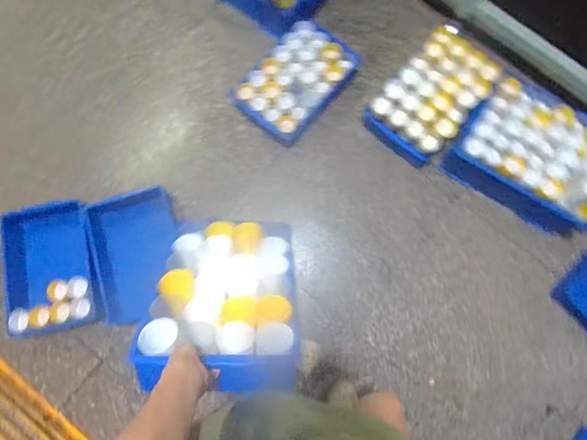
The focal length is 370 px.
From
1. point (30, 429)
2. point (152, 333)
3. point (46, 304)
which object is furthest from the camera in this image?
point (46, 304)

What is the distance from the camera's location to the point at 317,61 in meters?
1.240

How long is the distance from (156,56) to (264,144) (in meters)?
0.520

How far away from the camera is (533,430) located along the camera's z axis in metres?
1.153

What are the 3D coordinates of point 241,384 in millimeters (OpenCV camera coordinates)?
(-86, 272, 604)

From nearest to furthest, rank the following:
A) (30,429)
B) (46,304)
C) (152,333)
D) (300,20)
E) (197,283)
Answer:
(152,333)
(197,283)
(30,429)
(46,304)
(300,20)

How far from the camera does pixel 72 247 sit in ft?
3.796

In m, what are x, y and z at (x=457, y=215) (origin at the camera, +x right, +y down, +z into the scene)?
(0.561, -0.015, 1.266)

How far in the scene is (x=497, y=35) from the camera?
1264 mm

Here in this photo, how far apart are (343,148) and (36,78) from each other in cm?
114.6

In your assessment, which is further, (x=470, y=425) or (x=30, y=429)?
(x=470, y=425)

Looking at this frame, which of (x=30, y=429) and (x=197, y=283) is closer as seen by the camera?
(x=197, y=283)

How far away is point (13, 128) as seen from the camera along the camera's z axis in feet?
4.261

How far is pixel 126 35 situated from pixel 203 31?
0.296 meters

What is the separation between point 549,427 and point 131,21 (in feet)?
6.477

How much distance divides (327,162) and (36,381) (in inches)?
47.51

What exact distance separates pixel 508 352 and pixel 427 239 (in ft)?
1.453

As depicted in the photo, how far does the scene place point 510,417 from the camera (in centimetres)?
116.3

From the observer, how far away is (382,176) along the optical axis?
1.292 m

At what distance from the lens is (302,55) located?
1.236m

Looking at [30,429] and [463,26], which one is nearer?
[30,429]

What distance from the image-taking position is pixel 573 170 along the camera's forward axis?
1.099 m

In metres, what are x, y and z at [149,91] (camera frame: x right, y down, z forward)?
(-0.524, -0.465, 1.328)
